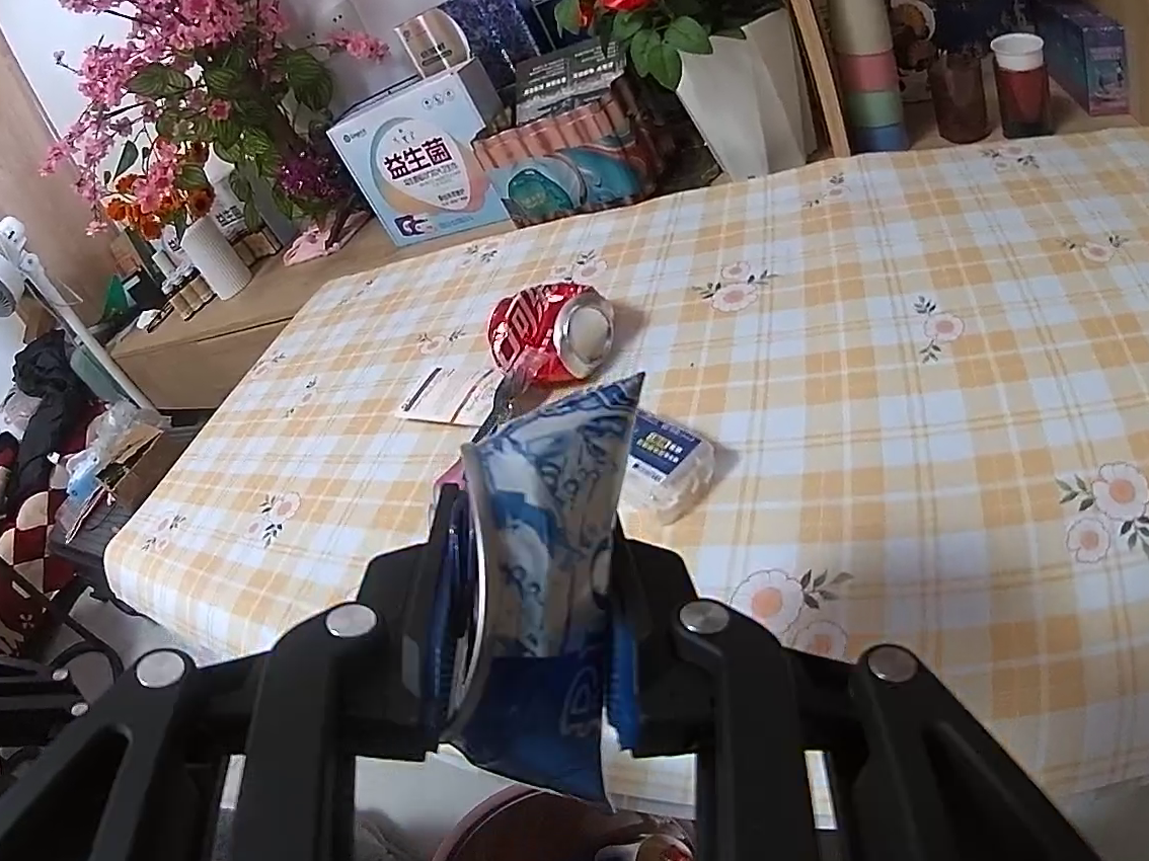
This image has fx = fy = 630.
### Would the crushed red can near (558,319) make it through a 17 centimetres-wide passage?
yep

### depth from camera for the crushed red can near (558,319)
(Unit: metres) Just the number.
0.480

